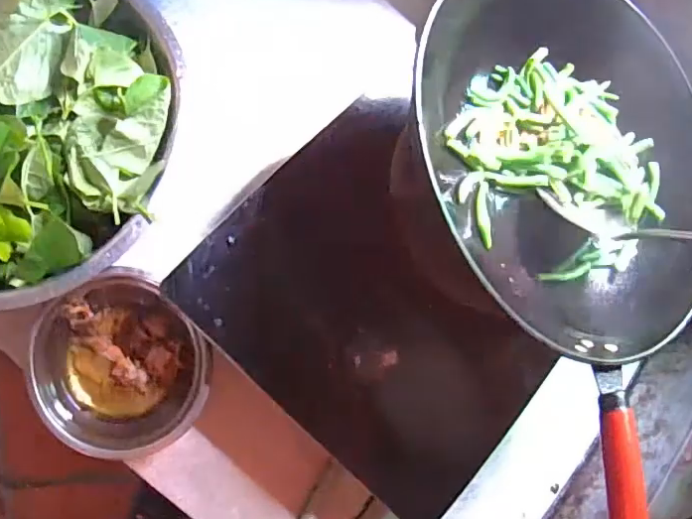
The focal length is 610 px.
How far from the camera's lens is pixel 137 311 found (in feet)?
1.800

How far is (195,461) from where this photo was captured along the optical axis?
1.829ft

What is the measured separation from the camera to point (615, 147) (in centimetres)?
54.9

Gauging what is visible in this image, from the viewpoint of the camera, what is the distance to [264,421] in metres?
0.579

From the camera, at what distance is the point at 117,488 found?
1134 mm

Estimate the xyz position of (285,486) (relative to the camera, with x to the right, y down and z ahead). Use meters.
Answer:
(-0.060, 0.227, 0.580)

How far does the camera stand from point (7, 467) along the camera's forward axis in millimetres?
1087

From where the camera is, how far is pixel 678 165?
0.560m

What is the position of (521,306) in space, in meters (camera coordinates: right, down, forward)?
(0.146, 0.036, 0.492)

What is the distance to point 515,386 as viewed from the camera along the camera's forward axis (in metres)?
0.598

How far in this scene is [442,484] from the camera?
21.67 inches
